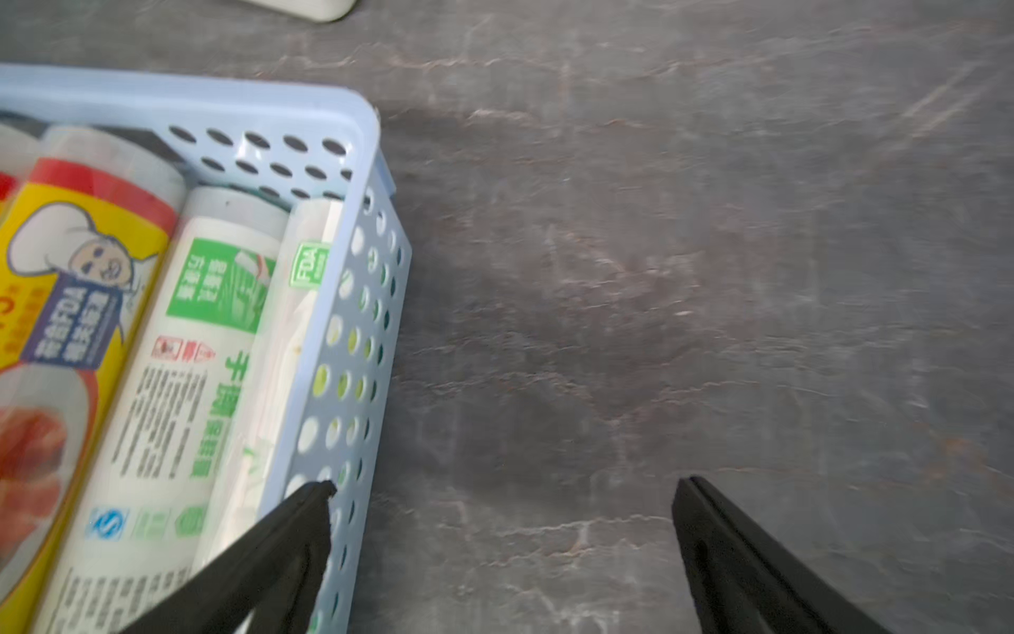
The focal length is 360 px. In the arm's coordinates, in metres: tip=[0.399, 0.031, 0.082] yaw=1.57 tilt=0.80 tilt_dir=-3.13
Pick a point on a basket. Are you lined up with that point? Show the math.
Basket: pixel (287, 141)
Spot straight below the gripper: (502, 483)
Error right in the image: about -0.084 m
Error up in the image: about 0.118 m
Image right, in the arm's axes = (cos(yaw), sin(yaw)) = (cos(1.57), sin(1.57)) = (0.001, 1.000)
Image up, in the arm's axes = (-sin(yaw), cos(yaw)) = (-1.000, 0.001)
Move = error right * image right + error up * image up = -0.084 * (0.001, 1.000) + 0.118 * (-1.000, 0.001) = (-0.118, -0.084) m
New position = tip + move = (0.399, 0.031) + (-0.118, -0.084) = (0.281, -0.053) m
Length of the move = sqrt((-0.118)^2 + (-0.084)^2) = 0.145 m
Lined up (within 0.02 m)? 0.145 >= 0.02, so no
